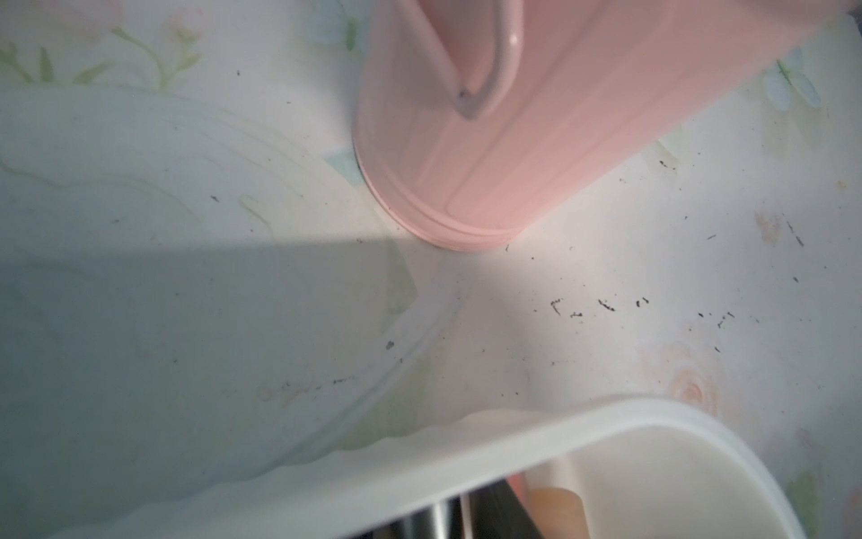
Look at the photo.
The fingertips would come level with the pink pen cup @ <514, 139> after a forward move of 0.013 meters.
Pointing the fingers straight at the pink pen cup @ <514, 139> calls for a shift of 0.021 meters right and 0.085 meters up.
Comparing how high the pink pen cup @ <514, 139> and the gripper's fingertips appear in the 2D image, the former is higher.
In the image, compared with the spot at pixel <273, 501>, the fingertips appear higher.
